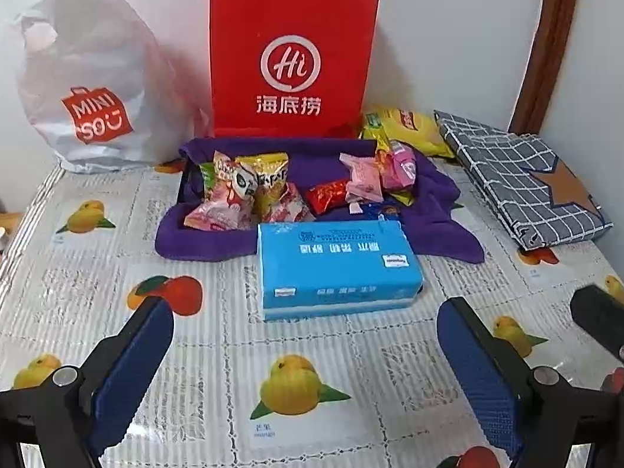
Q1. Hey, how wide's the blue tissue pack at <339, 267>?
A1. 92 millimeters

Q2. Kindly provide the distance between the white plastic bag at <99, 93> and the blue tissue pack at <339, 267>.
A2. 376 millimeters

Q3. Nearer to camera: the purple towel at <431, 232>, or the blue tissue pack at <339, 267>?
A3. the blue tissue pack

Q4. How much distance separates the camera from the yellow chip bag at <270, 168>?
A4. 417 millimeters

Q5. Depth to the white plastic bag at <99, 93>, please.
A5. 414 millimeters

